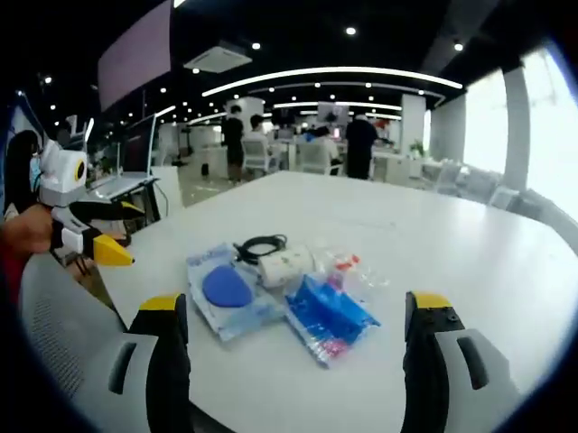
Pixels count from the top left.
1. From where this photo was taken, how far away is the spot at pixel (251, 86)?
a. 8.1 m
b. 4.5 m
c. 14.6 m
b
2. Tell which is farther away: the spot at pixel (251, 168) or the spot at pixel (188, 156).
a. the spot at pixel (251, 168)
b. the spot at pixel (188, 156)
b
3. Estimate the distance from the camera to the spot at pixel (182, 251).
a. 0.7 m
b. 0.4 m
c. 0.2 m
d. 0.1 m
b
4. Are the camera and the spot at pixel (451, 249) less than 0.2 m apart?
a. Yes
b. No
b
